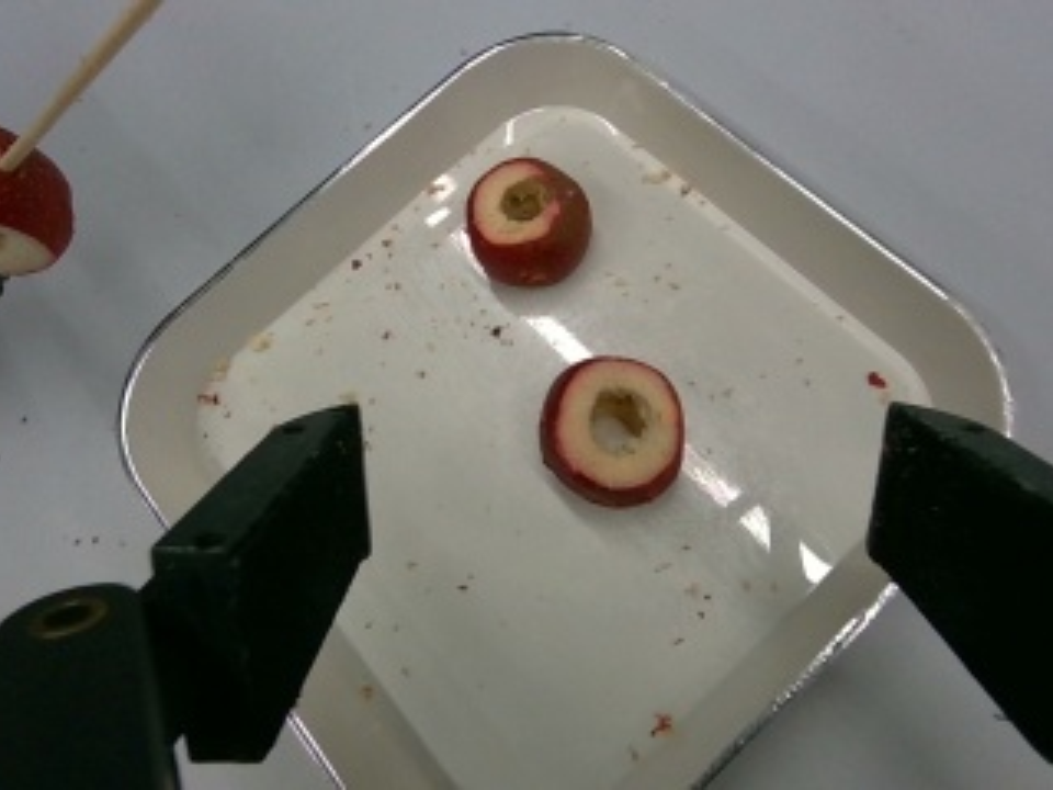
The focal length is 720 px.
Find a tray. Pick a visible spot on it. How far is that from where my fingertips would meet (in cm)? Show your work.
Where the fingertips would meet: pixel (611, 436), depth ≈ 11.2 cm
Tray: pixel (574, 640), depth ≈ 14.8 cm
Forward = object depth − fingertip depth = 14.8 − 11.2 = 3.6 cm
Right of the fingertips ≈ -0.5 cm
Down from the fingertips ≈ 4.4 cm
Straight-line distance = √(forward² + right² + down²) = √(3.6² + (-0.5)² + 4.4²) = 5.7 cm
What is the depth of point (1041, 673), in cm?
6.9
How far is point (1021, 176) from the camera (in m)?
0.166
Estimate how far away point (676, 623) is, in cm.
14.6
